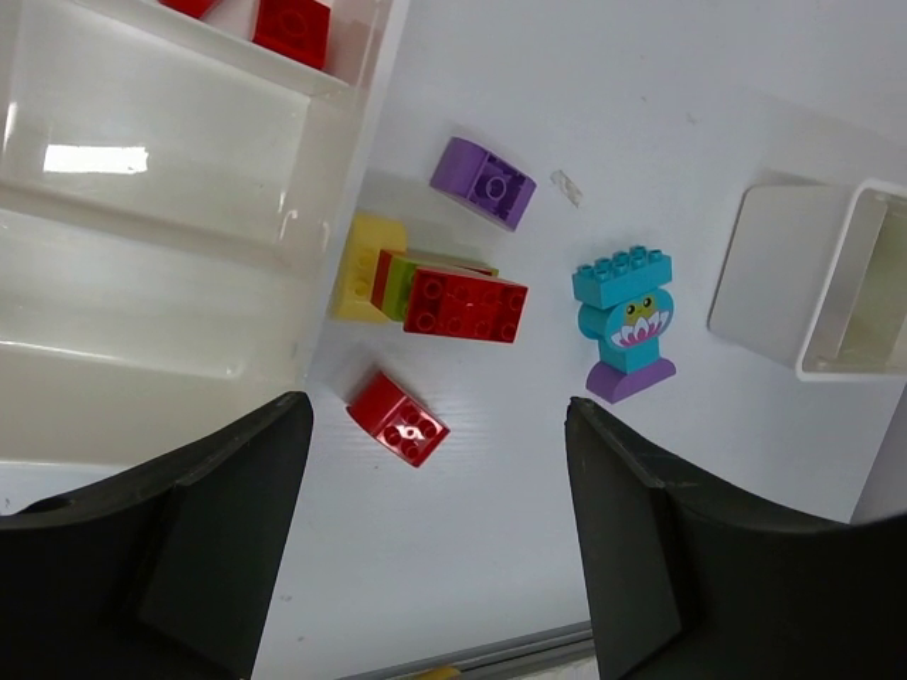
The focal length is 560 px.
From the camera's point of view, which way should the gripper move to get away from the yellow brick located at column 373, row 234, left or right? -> Right.
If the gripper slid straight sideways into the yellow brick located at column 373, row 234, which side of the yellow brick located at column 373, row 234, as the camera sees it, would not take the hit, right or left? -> Left.
